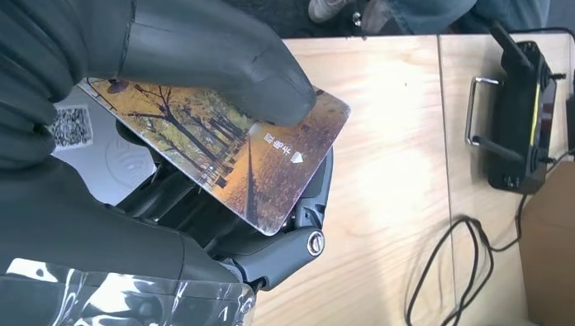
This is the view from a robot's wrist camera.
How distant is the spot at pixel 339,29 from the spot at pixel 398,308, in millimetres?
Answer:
1151 mm
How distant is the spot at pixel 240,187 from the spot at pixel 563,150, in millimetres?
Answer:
742 mm
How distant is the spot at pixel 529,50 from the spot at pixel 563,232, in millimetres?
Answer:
262 mm
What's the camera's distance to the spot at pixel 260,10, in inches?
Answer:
45.9 in
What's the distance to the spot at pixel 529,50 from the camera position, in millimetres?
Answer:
438 mm
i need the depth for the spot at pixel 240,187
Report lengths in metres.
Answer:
0.117 m
